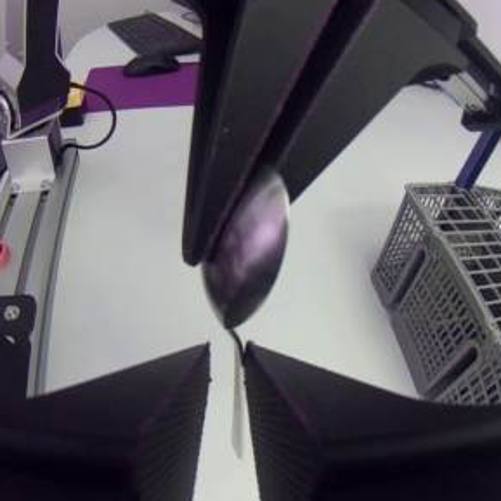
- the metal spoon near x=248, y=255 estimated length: 31 millimetres
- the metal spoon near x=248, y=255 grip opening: 14 millimetres
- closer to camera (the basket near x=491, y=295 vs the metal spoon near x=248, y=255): The metal spoon
